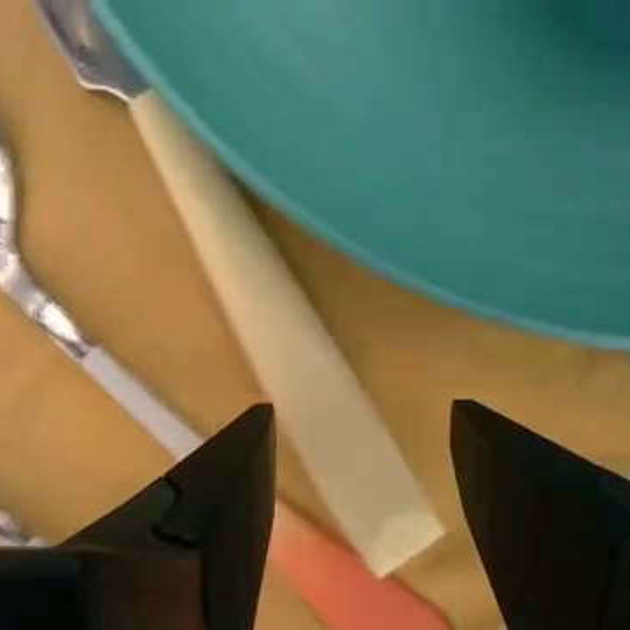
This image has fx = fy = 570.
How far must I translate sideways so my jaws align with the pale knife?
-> 1.8cm left.
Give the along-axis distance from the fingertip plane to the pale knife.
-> 0.6cm.
